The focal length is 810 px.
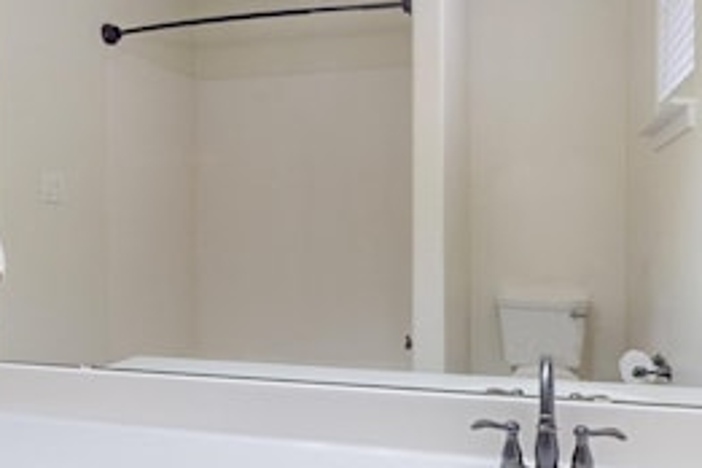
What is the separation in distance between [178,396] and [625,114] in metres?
0.85

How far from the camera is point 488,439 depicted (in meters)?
1.25

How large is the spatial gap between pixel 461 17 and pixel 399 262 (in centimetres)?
40

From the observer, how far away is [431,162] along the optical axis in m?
1.33

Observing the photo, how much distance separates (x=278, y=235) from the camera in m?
1.40

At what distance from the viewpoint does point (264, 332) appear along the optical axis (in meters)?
1.40

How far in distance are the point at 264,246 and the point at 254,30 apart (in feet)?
1.23

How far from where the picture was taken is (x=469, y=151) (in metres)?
1.32

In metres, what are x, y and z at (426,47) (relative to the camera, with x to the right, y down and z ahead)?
(0.11, -0.30, 1.32)

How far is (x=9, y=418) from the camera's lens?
1.43 m

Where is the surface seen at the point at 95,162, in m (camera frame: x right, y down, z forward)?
(-0.49, -0.14, 1.50)

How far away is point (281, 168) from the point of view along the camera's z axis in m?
1.39

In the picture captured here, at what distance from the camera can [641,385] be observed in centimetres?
127

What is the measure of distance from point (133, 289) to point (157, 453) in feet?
1.15

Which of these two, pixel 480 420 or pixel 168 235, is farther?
pixel 168 235

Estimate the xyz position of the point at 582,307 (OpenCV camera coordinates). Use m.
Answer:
(0.35, 0.11, 1.29)

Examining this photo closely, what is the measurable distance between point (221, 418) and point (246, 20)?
69cm

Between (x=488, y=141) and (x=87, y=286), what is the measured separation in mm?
777

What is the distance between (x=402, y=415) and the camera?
4.20 ft
